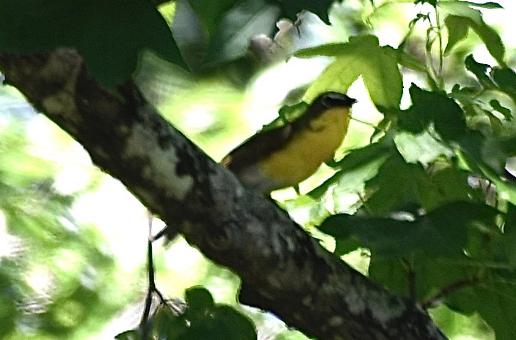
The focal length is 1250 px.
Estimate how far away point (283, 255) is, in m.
0.97
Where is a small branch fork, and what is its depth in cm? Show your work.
Location: (150, 283)
Edges: (147, 339), (149, 211)
Span in pixels = √((149 - 147)² + (339 - 211)²) = 128 px
Physical span ≈ 9.2 cm
Depth = focal length · physical span / span in pixels = 1250 · 9.2 / 128 = 89.8 cm
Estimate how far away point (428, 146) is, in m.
0.96
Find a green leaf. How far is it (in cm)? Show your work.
Location: (412, 234)
Edges: (323, 232), (492, 223)
Span in pixels = √((492 - 323)² + (232 - 223)²) = 169 px
Physical span ≈ 12.3 cm
Depth = focal length · physical span / span in pixels = 1250 · 12.3 / 169 = 91.0 cm
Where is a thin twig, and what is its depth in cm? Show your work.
Location: (448, 291)
Edges: (421, 305), (477, 277)
Span in pixels = √((477 - 421)² + (305 - 277)²) = 63 px
Physical span ≈ 5.0 cm
Depth = focal length · physical span / span in pixels = 1250 · 5.0 / 63 = 99.2 cm
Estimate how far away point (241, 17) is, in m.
0.87
